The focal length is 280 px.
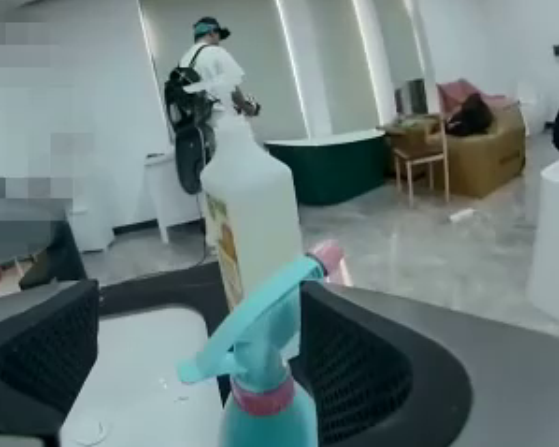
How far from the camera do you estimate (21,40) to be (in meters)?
1.607

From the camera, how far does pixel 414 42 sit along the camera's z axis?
3092 mm

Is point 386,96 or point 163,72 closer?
point 163,72

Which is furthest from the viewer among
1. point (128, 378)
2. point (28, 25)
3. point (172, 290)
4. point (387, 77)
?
point (387, 77)

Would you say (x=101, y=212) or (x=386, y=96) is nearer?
(x=101, y=212)

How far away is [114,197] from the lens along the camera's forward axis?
2497 mm

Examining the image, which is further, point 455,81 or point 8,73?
point 455,81

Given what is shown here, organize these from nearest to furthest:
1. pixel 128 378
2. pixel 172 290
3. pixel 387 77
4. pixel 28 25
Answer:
pixel 128 378
pixel 172 290
pixel 28 25
pixel 387 77

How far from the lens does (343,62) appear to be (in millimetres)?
2890

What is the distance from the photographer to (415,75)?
10.716 feet

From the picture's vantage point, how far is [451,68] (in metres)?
3.244

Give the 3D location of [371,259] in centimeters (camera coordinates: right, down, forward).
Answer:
(56.6, 22.8, 183.7)

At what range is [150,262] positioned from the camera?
6.984ft

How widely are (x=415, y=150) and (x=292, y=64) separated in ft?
4.889

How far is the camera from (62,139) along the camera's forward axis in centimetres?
198.7

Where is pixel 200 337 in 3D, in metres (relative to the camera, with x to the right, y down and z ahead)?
(-0.103, 0.165, 0.396)

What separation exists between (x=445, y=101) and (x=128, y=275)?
3923mm

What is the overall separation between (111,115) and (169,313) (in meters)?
2.563

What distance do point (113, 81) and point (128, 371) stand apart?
2.703 meters

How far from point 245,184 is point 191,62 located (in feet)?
5.645

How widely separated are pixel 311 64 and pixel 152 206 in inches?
88.08

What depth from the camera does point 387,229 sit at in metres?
2.093

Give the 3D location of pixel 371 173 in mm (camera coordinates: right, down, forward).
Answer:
(878, -448, 2709)
